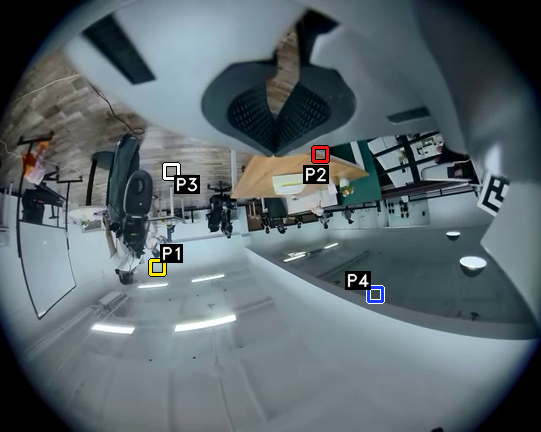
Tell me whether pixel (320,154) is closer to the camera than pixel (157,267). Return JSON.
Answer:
{"value": true}
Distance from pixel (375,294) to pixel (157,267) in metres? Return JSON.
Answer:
{"value_m": 8.11}
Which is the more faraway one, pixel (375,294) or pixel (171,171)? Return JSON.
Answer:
{"value": "pixel (375,294)"}
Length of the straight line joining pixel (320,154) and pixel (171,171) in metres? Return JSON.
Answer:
{"value_m": 2.38}
